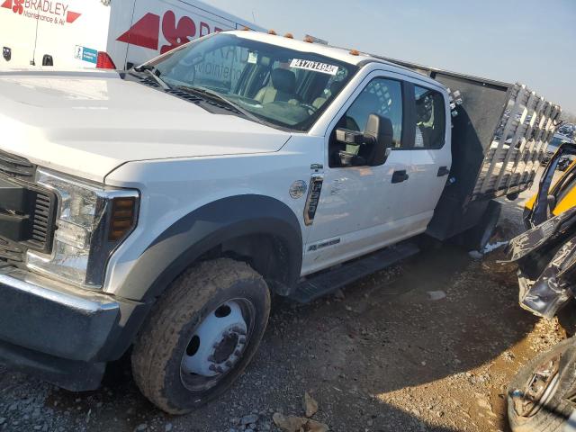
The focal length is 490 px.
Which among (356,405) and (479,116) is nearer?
(356,405)

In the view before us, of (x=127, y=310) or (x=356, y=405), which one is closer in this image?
(x=127, y=310)

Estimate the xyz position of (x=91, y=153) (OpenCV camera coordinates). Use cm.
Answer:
(-80, -25, 197)

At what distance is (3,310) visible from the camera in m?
2.02

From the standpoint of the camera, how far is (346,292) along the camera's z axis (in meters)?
4.63

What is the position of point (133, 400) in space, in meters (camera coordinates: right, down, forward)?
(-0.84, 1.01, 2.67)

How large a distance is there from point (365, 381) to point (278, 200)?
4.85ft

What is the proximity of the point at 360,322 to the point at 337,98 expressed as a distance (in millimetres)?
1940

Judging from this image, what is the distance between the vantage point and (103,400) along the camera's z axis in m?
2.63

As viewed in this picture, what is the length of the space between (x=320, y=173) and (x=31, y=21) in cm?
697

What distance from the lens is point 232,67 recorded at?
11.6ft

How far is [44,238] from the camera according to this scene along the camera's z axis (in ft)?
6.72

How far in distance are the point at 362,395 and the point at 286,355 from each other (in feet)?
1.91

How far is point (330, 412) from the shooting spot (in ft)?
9.64

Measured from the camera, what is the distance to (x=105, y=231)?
1.99m

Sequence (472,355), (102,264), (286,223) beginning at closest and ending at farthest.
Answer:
(102,264)
(286,223)
(472,355)

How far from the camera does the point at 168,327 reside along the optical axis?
232 cm

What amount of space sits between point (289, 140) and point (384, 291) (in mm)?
2602

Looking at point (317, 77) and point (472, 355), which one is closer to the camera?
point (317, 77)

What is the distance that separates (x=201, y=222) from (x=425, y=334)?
8.83 feet

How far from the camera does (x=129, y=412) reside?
2586mm

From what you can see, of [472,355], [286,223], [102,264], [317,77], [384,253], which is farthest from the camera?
[384,253]

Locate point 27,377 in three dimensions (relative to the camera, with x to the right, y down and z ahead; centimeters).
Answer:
(-144, 89, 269)
